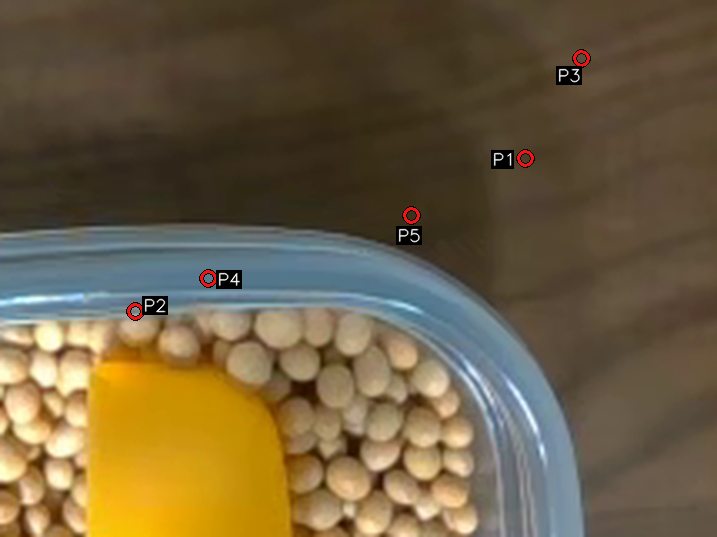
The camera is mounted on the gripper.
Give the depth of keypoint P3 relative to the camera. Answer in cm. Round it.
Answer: 24 cm
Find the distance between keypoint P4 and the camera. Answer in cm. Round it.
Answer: 16 cm
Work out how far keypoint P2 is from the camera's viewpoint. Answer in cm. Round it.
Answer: 16 cm
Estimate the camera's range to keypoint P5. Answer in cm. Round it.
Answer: 23 cm
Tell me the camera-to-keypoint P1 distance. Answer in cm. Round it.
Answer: 24 cm
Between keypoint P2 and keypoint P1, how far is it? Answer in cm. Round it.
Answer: 11 cm
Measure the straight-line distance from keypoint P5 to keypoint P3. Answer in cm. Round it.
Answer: 5 cm
